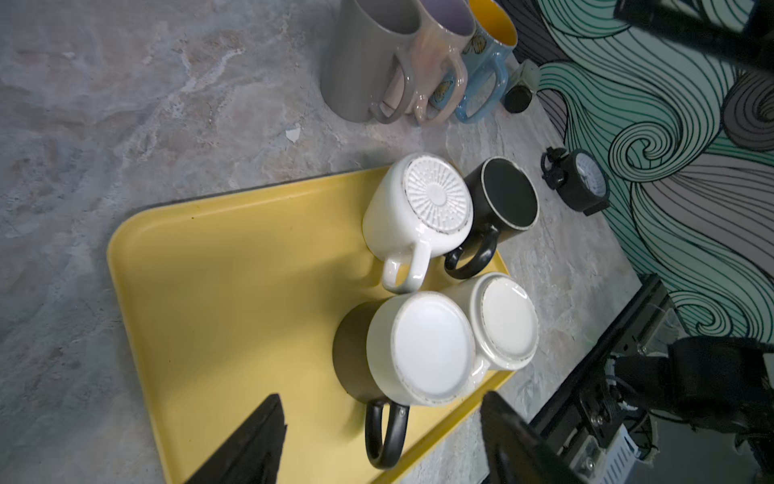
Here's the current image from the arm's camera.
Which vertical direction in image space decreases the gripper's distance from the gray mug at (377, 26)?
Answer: Up
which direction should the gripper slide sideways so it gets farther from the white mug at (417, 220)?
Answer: Left
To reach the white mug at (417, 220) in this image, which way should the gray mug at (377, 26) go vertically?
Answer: Down
